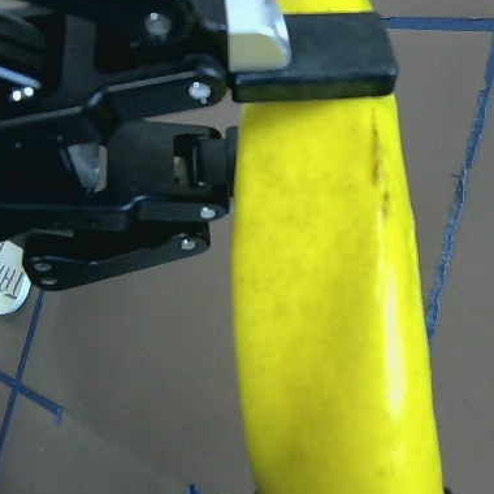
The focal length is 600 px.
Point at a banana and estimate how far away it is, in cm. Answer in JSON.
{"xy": [332, 351], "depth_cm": 12.6}
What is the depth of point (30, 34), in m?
0.14
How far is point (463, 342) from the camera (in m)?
0.40
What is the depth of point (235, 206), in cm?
14.7
